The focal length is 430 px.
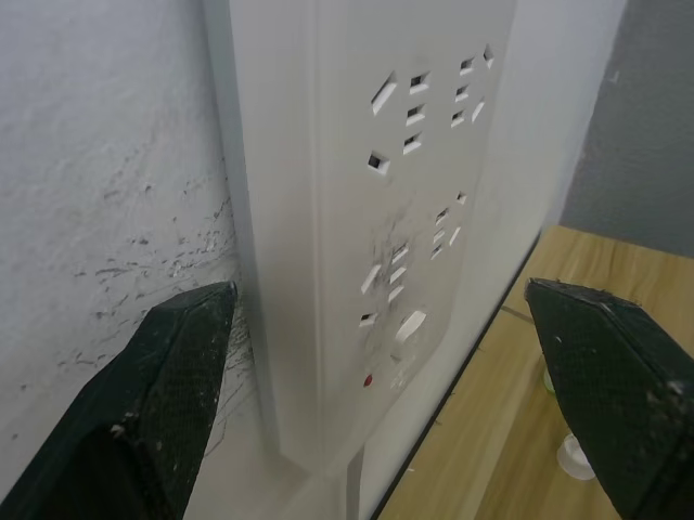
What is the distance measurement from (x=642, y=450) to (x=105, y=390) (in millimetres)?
80

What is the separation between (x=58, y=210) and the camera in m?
0.072

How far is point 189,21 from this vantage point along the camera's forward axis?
7.7cm

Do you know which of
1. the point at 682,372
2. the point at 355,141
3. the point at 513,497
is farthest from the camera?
the point at 513,497

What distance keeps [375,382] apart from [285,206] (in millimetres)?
79

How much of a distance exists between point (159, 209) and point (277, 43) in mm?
40

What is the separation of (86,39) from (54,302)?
0.046 m

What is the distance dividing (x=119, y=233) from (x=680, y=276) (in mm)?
552

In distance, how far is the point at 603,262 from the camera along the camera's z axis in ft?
1.598

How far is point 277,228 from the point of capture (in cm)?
9.1

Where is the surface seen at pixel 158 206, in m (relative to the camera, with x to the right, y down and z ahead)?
(-0.038, -0.011, 0.086)

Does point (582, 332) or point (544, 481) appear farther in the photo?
point (544, 481)

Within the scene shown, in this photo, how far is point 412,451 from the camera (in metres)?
0.341

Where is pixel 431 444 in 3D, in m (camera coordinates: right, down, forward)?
(0.065, 0.141, 0.323)

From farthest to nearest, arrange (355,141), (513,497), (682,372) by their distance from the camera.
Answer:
1. (513,497)
2. (355,141)
3. (682,372)

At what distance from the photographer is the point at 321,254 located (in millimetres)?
91

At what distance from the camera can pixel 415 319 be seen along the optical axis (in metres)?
0.153

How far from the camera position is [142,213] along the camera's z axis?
8.5cm

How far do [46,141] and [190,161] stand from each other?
26 mm

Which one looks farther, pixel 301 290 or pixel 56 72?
pixel 301 290

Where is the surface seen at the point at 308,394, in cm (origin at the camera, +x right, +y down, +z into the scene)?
(-1.0, 3.6, 11.5)

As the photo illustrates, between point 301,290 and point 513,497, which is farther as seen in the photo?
point 513,497

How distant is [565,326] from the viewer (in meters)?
0.085
